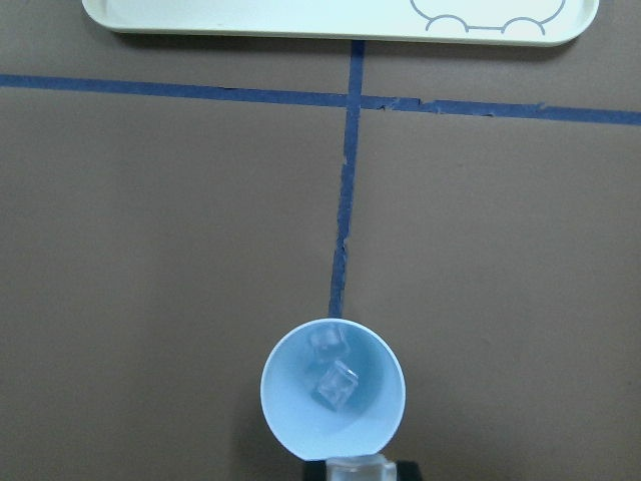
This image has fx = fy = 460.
Query: How far into the scene is pixel (x=260, y=238), counting from the camera, in cm? Answer in a sentence.
Result: Pixel (x=260, y=238) has a depth from the camera of 34.0 centimetres.
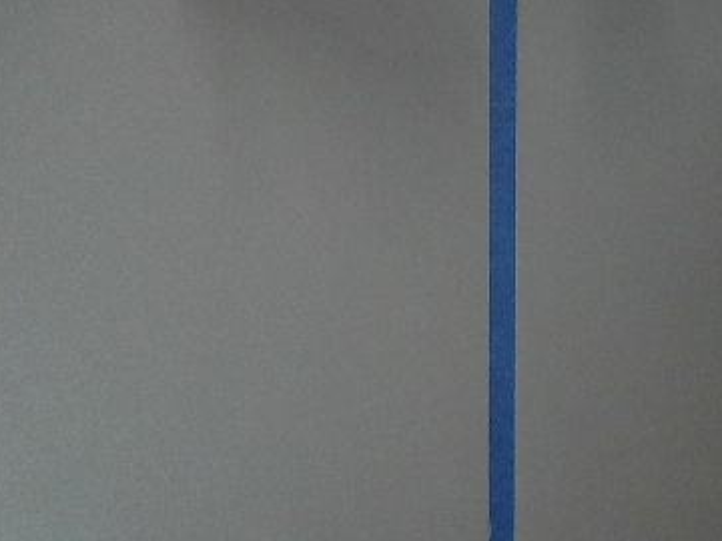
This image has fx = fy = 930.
Query: How far into the scene is pixel (x=219, y=531), counting from the camera, in cm? Answer in a sentence.
Result: Pixel (x=219, y=531) has a depth from the camera of 35.6 centimetres.
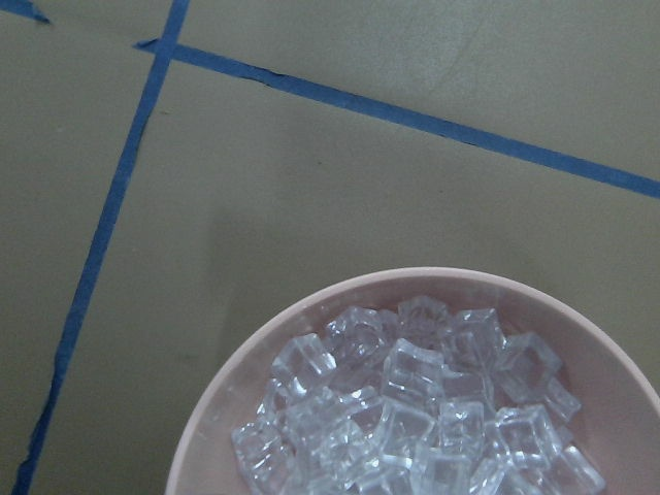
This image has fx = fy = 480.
Query: How far into the scene is pixel (x=578, y=228), counting from the camera, in cm? Answer in a sentence.
Result: Pixel (x=578, y=228) has a depth from the camera of 28.4 centimetres.
